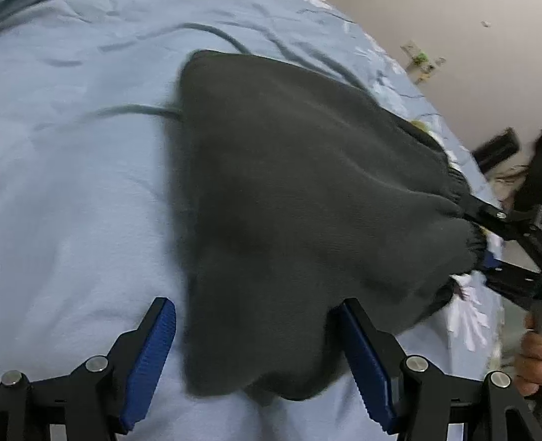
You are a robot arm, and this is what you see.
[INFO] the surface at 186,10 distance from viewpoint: 28.9 centimetres
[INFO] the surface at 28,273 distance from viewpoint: 12.6 centimetres
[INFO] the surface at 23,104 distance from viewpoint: 17.6 centimetres
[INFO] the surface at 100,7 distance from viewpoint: 24.7 centimetres
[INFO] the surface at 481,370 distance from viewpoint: 40.5 centimetres
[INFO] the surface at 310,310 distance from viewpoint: 11.7 centimetres
